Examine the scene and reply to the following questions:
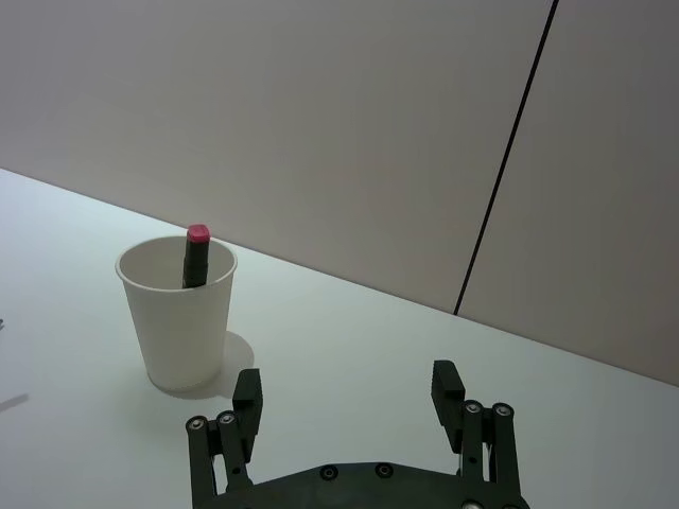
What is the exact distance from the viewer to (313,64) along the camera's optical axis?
44.2cm

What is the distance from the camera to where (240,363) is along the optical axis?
0.39 m

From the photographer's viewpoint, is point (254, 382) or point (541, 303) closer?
point (254, 382)

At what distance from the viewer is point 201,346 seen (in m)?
0.33

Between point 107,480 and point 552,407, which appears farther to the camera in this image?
point 552,407

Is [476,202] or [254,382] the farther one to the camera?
[476,202]

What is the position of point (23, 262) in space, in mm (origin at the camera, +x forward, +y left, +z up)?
(490, 371, -9)

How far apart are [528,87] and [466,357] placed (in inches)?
10.63

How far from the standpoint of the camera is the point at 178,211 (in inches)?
23.61

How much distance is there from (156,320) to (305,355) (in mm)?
157

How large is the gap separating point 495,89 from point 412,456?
1.083 ft

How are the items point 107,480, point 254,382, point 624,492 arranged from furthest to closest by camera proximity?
point 624,492
point 107,480
point 254,382

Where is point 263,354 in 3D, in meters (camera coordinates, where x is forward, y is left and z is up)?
(0.406, 0.071, -0.097)

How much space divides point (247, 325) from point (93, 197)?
388 mm

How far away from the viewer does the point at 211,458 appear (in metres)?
0.14

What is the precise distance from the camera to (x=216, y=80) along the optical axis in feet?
1.61

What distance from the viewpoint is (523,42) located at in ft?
1.18

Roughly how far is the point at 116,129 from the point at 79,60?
0.10 metres

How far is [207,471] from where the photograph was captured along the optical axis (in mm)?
128

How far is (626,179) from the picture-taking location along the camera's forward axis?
371mm

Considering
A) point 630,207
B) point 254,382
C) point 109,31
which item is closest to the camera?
point 254,382

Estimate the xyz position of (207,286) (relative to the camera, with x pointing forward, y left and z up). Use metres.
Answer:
(0.298, 0.092, -0.023)

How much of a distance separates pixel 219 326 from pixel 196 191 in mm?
297
